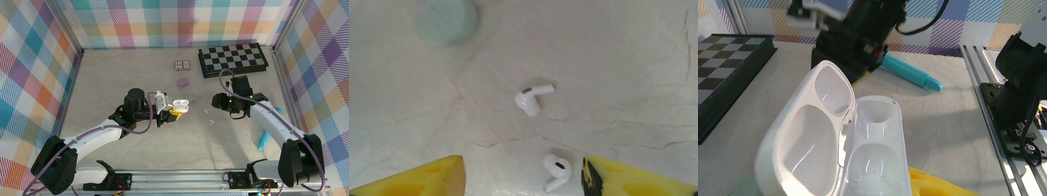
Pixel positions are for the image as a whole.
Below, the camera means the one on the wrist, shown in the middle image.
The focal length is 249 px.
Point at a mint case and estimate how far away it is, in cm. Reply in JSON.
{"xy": [447, 17], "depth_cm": 20.9}
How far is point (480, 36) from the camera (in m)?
0.23
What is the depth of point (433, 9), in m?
0.21
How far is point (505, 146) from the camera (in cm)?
21.7
